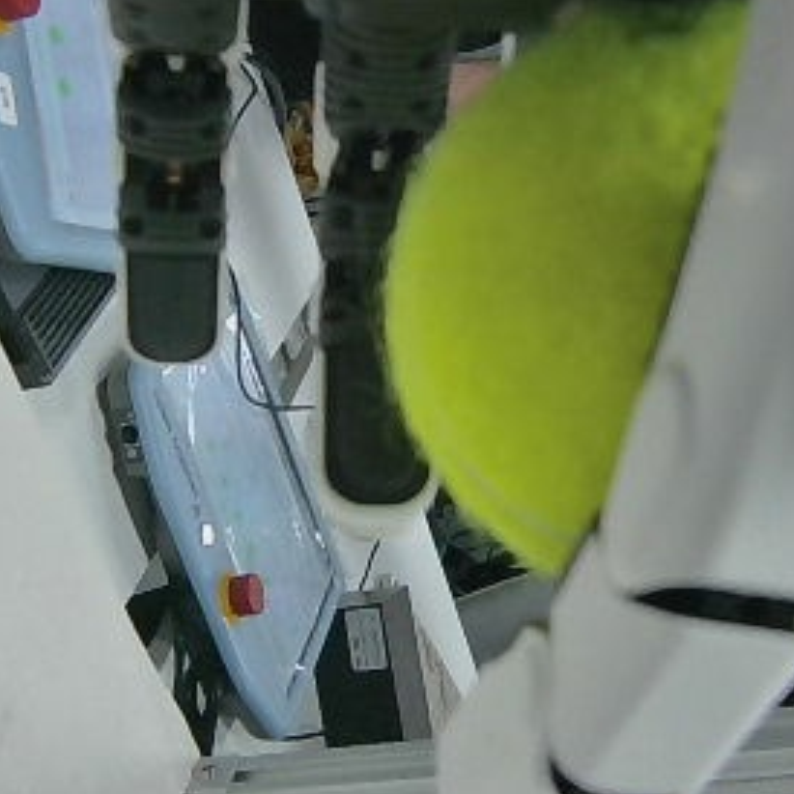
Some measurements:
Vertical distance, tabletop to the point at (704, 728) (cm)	34
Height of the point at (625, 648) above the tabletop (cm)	34
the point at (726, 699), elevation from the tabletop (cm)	34
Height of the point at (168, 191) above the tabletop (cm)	28
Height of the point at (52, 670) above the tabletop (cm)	0
